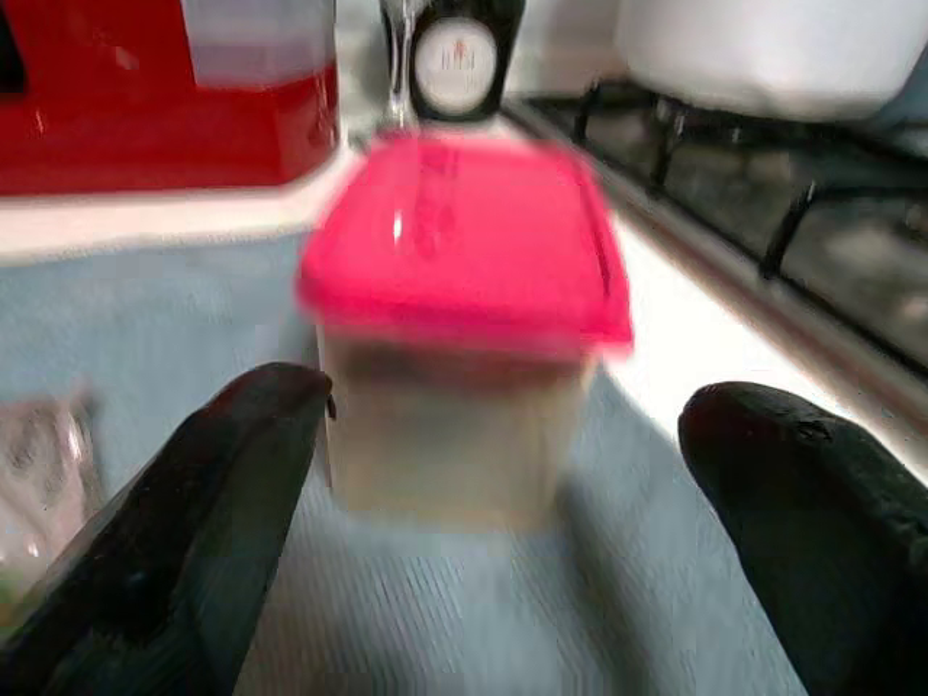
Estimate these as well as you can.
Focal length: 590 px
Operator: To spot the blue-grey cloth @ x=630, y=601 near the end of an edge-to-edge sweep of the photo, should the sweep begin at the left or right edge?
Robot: left
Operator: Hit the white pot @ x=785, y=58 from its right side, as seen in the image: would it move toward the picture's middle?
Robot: yes
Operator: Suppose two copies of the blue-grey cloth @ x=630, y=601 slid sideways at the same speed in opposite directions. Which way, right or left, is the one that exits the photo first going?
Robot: right
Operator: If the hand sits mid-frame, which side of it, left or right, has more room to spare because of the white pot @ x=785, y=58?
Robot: left
